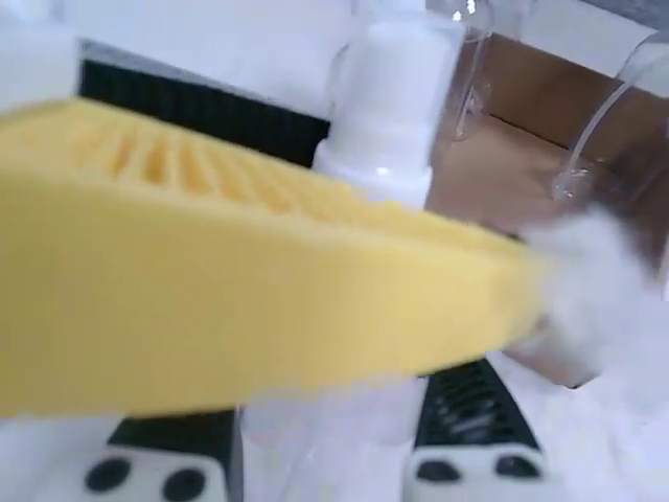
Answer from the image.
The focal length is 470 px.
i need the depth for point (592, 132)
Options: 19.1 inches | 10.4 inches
10.4 inches
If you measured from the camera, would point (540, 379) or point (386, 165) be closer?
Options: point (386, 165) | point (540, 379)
point (386, 165)
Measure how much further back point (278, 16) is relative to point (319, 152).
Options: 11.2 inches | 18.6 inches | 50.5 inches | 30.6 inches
11.2 inches
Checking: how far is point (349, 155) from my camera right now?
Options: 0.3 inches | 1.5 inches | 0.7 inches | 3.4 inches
3.4 inches
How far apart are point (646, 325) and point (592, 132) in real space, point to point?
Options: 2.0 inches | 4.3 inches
4.3 inches
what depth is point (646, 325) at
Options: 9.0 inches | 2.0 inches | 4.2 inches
9.0 inches
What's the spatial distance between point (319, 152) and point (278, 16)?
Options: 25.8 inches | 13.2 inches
13.2 inches
